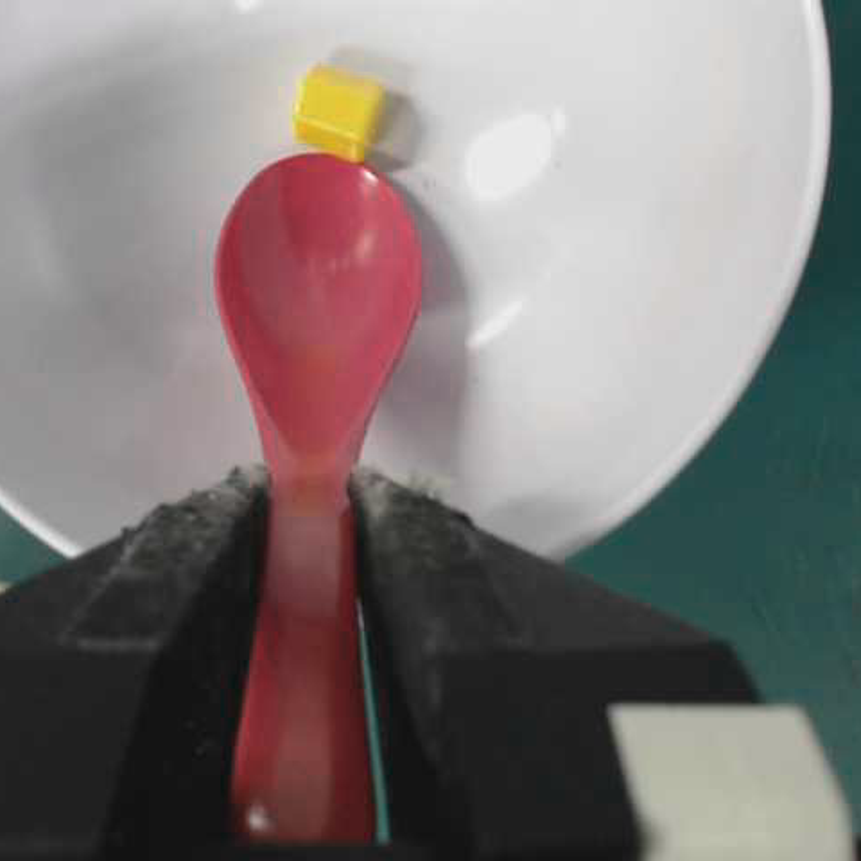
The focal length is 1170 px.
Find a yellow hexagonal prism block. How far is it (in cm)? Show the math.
Pixel: (339, 110)
Endpoints: (294, 97), (380, 127)
Apparent span = √((380 - 294)² + (127 - 97)²) = 91 px
True span ≈ 1.7 cm
Depth = focal length · true span / apparent span = 1170 · 1.7 / 91 = 21.9 cm
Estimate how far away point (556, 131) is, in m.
0.218
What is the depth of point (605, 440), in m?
0.189
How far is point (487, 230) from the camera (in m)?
0.226
